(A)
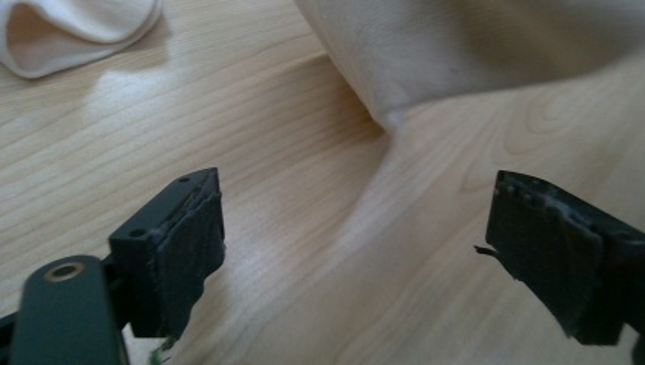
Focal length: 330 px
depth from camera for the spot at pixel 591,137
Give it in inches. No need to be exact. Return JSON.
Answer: {"estimate_in": 8}
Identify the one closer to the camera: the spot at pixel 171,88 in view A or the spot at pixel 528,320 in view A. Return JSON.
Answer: {"estimate": "spot at pixel 528,320 in view A"}
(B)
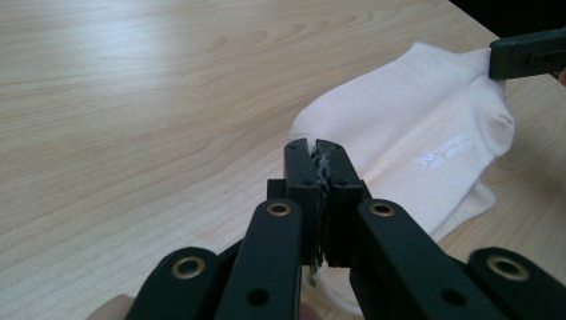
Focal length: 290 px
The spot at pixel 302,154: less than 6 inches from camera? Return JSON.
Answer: {"estimate": true}
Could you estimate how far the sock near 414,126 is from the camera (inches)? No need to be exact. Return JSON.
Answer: {"estimate_in": 6}
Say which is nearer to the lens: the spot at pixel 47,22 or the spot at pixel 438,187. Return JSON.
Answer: {"estimate": "spot at pixel 438,187"}
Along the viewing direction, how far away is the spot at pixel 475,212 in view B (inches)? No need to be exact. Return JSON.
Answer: {"estimate_in": 9}
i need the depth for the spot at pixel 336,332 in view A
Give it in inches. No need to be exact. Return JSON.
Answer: {"estimate_in": 4}
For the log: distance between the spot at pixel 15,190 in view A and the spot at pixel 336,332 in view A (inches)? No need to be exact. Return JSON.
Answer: {"estimate_in": 5}
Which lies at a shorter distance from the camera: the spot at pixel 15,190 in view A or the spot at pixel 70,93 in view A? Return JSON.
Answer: {"estimate": "spot at pixel 15,190 in view A"}
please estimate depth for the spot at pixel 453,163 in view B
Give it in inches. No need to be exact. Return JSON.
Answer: {"estimate_in": 5}
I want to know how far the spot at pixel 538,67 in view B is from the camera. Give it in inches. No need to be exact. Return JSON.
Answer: {"estimate_in": 7}
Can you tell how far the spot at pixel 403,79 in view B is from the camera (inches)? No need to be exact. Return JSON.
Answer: {"estimate_in": 6}
